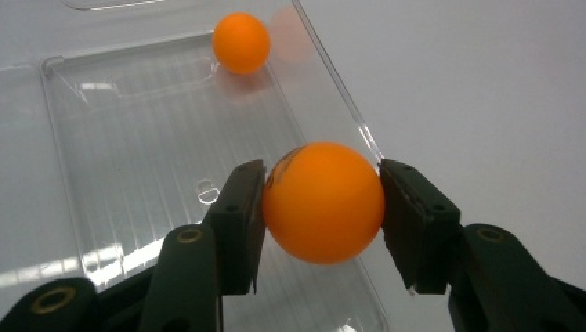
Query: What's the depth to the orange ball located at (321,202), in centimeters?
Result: 8.2 centimeters
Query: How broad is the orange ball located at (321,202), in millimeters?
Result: 35 millimeters
